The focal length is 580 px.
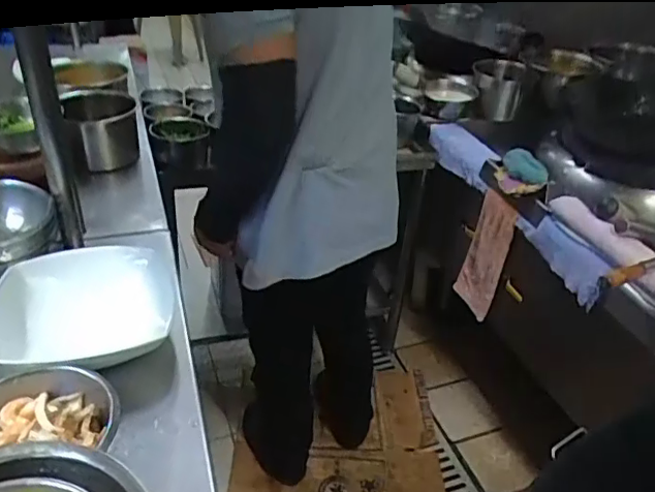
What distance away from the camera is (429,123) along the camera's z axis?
1.676 m

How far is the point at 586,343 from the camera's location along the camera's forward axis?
3.728ft

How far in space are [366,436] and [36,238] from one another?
45.21 inches

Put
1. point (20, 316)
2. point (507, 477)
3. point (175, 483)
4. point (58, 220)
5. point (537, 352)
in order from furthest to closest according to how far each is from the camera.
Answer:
point (507, 477) → point (537, 352) → point (58, 220) → point (20, 316) → point (175, 483)

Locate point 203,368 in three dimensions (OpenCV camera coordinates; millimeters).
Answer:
(-395, 388, 1828)

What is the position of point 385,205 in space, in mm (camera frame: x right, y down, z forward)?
(109, -76, 1080)

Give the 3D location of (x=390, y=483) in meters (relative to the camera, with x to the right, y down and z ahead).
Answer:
(0.171, 0.648, 1.575)

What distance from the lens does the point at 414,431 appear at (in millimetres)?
1698

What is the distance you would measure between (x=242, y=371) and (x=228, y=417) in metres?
0.180

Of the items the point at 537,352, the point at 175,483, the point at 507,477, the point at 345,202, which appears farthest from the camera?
the point at 507,477

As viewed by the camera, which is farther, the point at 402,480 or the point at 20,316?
the point at 402,480

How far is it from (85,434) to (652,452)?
21.03 inches

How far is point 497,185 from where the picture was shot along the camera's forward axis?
53.17 inches

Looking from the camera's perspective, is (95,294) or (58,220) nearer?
(95,294)

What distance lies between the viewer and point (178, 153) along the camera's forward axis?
54.81 inches

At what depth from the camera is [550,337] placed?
1.138 metres

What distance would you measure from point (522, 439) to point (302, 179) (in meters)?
1.174

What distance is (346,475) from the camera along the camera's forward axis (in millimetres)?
1567

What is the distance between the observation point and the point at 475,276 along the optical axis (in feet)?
4.880

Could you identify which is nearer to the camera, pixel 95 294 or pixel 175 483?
pixel 175 483

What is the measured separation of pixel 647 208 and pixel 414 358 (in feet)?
2.993

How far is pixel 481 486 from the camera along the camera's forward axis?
5.135 ft

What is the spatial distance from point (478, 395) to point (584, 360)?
70.5 centimetres
